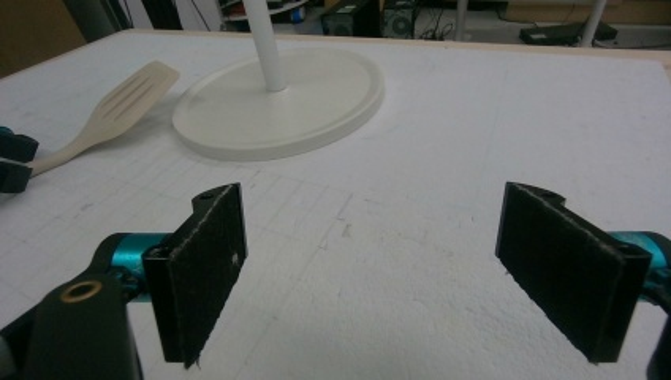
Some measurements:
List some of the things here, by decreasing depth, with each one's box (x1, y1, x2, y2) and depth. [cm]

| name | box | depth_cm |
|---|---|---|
| black computer tower | [321, 0, 380, 36] | 163.2 |
| white round stand | [172, 49, 385, 162] | 31.8 |

